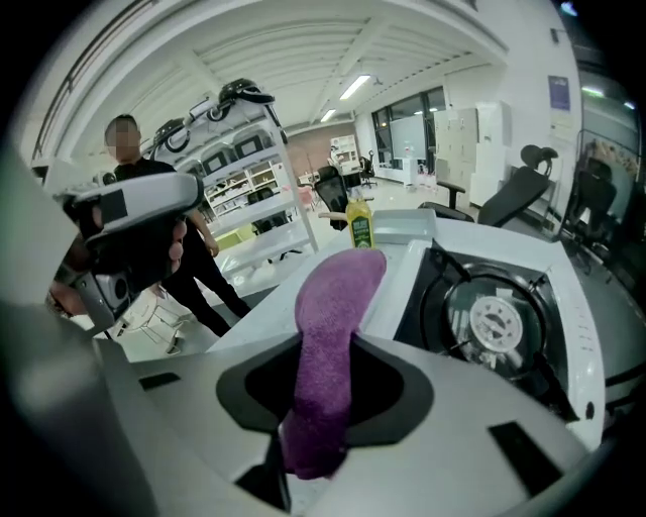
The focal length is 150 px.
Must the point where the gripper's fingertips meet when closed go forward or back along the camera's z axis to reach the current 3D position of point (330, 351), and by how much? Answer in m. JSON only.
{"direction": "back", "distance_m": 0.024}

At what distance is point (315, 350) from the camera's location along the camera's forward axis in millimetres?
83

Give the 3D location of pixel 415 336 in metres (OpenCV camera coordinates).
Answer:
(0.090, 0.079, 0.135)

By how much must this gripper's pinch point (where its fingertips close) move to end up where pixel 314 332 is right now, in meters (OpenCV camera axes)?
(-0.001, -0.008, -0.018)

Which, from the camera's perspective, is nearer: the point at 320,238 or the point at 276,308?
the point at 276,308

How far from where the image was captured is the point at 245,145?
0.965 m

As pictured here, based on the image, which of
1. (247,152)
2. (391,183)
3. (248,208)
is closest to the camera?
(247,152)

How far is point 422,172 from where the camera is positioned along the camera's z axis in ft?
11.168

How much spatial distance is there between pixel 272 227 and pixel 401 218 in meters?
1.813

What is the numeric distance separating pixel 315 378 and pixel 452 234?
468mm

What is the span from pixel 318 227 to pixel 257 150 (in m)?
2.088

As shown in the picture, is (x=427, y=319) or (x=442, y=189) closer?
(x=427, y=319)

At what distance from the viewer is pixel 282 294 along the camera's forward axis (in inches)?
13.82

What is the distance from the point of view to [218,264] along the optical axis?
5.100ft

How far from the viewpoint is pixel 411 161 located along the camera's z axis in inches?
126.49

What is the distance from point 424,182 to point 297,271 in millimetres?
4271

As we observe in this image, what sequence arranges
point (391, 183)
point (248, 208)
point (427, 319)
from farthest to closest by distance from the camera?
point (391, 183) > point (248, 208) > point (427, 319)

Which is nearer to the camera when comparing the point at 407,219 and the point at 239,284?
the point at 407,219

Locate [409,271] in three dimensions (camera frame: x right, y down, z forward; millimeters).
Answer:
(119, 16, 207)

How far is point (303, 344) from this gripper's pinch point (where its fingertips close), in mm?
22

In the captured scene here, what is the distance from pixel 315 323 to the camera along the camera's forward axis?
0.299 feet

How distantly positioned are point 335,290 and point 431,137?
4.664 meters

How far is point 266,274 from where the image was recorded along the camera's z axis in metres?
2.052

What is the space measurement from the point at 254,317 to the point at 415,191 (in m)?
4.234

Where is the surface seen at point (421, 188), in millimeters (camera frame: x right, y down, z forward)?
(2432, -1865, 3387)

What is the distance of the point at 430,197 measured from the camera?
9.184 ft

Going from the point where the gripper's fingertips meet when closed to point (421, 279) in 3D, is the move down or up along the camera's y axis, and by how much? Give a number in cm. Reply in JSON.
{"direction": "up", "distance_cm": 2.7}
